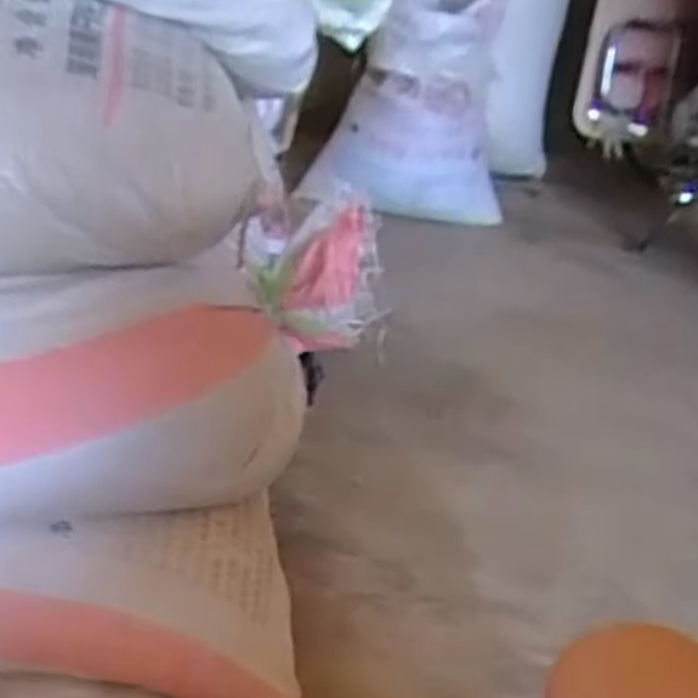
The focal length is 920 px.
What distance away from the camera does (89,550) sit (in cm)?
81.2

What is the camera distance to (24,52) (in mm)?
838

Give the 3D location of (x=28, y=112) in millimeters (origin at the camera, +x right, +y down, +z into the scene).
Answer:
(-276, -196, 823)

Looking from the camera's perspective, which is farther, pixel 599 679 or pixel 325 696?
pixel 325 696

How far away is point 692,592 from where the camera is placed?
1.37 m

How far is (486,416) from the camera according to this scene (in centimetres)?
174.9

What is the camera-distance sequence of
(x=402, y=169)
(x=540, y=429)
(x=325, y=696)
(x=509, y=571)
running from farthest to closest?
(x=402, y=169) > (x=540, y=429) > (x=509, y=571) > (x=325, y=696)

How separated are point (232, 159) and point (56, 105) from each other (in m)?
0.16

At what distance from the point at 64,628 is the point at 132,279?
13.11 inches

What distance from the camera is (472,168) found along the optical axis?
284.5 cm

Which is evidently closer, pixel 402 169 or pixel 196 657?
pixel 196 657

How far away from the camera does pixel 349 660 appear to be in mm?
1091

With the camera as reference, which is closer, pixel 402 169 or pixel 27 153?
pixel 27 153

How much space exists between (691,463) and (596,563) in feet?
1.33

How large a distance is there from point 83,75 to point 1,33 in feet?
0.27

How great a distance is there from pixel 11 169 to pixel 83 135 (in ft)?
0.23

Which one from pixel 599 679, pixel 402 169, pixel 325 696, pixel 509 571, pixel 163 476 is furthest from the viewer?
pixel 402 169

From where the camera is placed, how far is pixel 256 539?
88.3cm

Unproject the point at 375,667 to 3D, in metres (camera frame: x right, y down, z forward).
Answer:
(0.035, 0.395, 1.092)

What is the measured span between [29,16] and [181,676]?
24.13 inches

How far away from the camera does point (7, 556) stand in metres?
0.80

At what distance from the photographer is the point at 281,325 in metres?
1.00

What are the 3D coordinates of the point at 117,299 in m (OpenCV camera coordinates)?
(-0.220, -0.043, 0.875)
